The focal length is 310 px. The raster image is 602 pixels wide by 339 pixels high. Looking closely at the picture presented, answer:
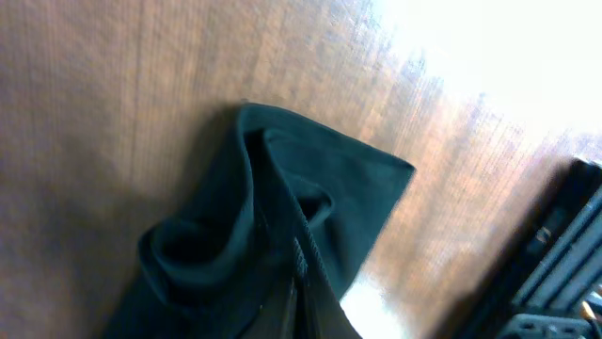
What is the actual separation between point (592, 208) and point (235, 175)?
0.669 feet

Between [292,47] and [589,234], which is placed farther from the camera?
[589,234]

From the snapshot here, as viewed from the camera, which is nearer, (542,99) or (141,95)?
(141,95)

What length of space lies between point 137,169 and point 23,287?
11.0 cm

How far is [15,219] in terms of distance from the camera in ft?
0.519

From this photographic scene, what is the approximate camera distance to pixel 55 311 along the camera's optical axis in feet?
0.619

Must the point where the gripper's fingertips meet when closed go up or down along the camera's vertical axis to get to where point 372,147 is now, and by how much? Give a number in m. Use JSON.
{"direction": "up", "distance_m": 0.046}

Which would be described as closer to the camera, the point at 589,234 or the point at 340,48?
the point at 340,48

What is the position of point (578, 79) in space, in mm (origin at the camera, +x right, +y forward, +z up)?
(147, 158, 46)

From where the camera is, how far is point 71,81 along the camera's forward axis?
132mm

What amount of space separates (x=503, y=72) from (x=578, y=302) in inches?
7.13

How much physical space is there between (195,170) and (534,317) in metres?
0.232

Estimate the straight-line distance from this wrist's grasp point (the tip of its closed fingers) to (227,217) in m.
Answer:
0.081

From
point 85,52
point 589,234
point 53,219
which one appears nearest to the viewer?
point 85,52

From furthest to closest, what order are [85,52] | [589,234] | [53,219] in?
[589,234] → [53,219] → [85,52]

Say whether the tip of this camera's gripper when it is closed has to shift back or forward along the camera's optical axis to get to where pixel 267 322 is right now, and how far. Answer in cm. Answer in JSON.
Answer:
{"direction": "back", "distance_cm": 3.5}

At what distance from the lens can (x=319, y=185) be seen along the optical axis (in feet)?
0.551

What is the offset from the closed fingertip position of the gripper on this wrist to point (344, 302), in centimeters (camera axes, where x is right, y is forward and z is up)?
(3.3, 12.0, -6.0)

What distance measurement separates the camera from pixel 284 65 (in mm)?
139

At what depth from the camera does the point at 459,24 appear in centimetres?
13.9

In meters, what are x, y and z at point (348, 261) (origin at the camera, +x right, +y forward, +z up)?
(0.032, 0.193, -0.059)

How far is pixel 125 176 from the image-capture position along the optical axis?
0.505 ft

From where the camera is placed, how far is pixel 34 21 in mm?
120

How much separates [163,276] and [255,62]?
5.25 inches

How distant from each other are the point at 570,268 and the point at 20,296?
34.3 centimetres

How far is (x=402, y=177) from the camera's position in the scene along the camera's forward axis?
0.171m

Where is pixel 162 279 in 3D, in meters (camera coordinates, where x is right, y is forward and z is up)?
(-0.081, 0.180, -0.066)
